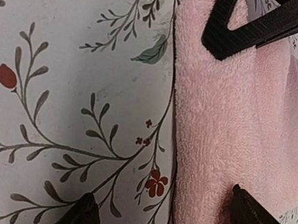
> How far does the camera sit from the pink towel at (245, 118), in mm? Answer in JSON.
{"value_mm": 117}
> Left of the end effector or right of it, where's the pink towel at (245, 118)? Answer in JSON.
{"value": "right"}
